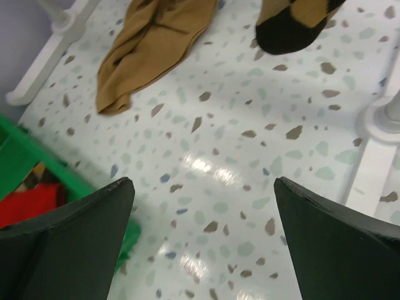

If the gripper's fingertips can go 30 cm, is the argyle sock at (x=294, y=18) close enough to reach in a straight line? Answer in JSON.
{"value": true}
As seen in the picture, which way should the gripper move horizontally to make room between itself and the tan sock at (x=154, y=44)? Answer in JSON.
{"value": "right"}
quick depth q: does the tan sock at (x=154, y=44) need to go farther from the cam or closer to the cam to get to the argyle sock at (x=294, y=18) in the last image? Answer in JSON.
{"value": "closer"}
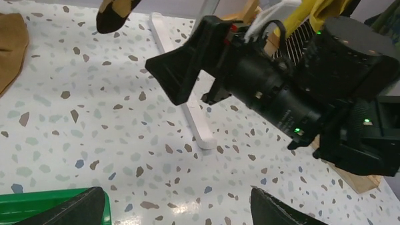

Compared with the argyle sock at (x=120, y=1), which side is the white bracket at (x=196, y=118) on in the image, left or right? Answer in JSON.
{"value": "right"}
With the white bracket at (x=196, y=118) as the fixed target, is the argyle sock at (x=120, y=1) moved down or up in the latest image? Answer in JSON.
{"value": "down"}
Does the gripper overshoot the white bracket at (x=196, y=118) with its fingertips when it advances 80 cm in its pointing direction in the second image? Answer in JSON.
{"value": true}
